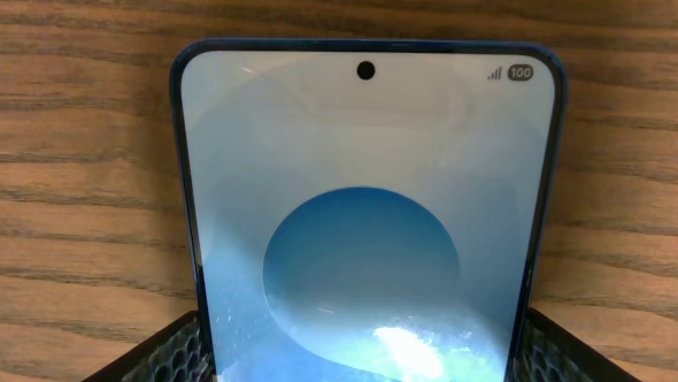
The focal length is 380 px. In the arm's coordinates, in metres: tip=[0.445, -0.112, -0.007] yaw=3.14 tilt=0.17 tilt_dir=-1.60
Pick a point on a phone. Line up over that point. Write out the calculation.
Phone: at (367, 145)
Spot straight below the gripper: (349, 334)
Error right in the picture ≈ 0.003 m
Error up in the picture ≈ 0.049 m
Picture right, in the arm's axes = (cos(yaw), sin(yaw)) = (cos(3.14), sin(3.14)) = (-1.000, 0.002)
Picture up, in the arm's axes = (-sin(yaw), cos(yaw)) = (-0.002, -1.000)
Move = error right * picture right + error up * picture up = 0.003 * (-1.000, 0.002) + 0.049 * (-0.002, -1.000) = (-0.003, -0.049) m
Target = tip + move = (0.445, -0.112) + (-0.003, -0.049) = (0.442, -0.161) m
Length of the move = sqrt((-0.003)^2 + (-0.049)^2) = 0.049 m
Already lined up (within 0.02 m)? 0.049 >= 0.02, so no
